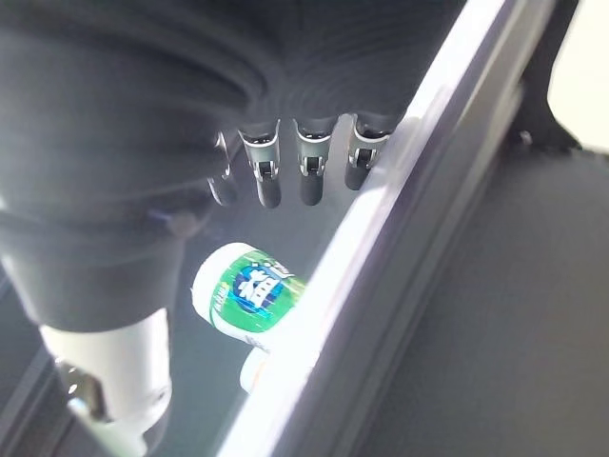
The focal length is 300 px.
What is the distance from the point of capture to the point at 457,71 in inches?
4.44

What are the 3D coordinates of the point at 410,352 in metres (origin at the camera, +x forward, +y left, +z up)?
(0.225, -0.091, -0.082)

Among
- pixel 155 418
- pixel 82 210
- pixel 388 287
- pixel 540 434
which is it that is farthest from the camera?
pixel 540 434

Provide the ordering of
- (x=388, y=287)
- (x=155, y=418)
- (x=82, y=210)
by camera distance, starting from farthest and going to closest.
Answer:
(x=388, y=287) > (x=155, y=418) > (x=82, y=210)

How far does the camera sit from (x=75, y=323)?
6.6 centimetres

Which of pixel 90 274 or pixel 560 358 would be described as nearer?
pixel 90 274

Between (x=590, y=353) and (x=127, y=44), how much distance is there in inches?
11.80

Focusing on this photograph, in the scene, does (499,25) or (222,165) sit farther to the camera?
(499,25)

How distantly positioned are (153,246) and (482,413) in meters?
0.25

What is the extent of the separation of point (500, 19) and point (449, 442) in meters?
0.24

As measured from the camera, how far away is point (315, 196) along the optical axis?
6.98 inches

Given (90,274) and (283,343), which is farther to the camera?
(283,343)

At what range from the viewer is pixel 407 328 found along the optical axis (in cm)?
15.5

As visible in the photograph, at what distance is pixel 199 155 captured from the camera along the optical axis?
0.204 feet

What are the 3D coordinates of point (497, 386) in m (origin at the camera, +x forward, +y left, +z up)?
(0.213, -0.148, -0.101)

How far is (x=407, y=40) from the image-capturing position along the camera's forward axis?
0.200 ft

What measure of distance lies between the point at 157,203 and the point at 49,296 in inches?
1.19

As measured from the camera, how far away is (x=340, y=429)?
0.10m

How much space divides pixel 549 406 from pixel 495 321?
0.06m

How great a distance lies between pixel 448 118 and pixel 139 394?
13.7 centimetres

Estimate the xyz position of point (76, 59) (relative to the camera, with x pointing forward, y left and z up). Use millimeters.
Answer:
(43, 31, 26)

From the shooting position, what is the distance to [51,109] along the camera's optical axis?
4.4 centimetres

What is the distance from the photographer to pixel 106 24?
0.04 metres
